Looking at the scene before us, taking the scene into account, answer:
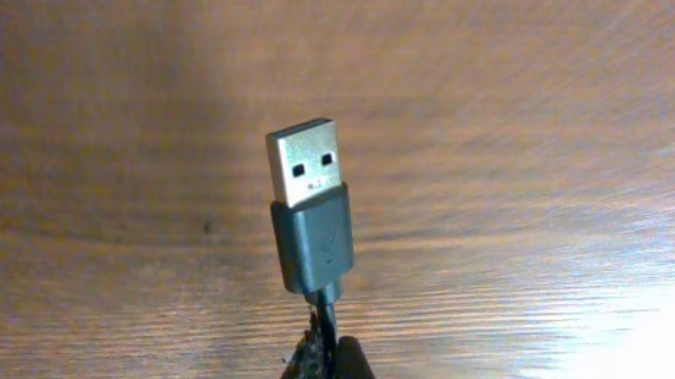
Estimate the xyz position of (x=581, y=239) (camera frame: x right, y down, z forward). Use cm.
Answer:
(6.3, 1.3, 12.0)

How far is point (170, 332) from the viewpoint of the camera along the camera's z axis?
0.391ft

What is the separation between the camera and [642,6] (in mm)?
115

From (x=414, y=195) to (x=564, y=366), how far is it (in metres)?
0.061

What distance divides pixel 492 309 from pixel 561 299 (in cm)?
1.8

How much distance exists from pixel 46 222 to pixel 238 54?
64 millimetres

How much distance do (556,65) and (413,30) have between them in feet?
0.120

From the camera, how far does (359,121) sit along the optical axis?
116mm

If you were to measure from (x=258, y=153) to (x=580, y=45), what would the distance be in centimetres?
8.4

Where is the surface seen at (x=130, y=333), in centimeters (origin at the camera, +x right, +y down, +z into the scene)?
(-5.3, 3.7, 11.9)

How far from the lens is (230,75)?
0.376ft

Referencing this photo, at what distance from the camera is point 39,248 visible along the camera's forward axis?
11.7cm

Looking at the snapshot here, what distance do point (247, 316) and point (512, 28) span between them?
0.321 feet

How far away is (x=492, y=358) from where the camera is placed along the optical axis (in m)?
0.122

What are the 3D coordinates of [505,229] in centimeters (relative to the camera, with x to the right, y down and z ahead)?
(4.3, 1.0, 11.9)

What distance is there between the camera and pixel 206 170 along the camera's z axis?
4.58 inches

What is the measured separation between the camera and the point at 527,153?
0.118m

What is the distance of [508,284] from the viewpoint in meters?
0.120
